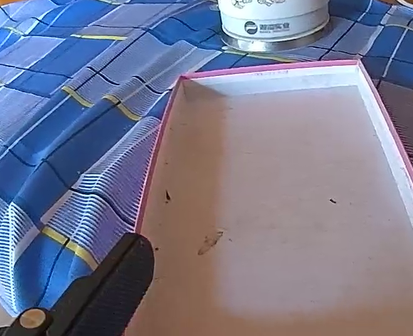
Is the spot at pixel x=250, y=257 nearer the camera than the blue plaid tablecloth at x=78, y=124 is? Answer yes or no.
Yes.
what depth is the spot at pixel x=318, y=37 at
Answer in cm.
46.5 centimeters.
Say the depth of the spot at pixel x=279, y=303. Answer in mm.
224 millimeters.
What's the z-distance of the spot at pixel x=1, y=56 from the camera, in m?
0.672 meters.
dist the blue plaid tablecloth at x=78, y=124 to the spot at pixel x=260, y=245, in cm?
23.3 centimeters.
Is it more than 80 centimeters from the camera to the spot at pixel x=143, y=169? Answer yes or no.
No.
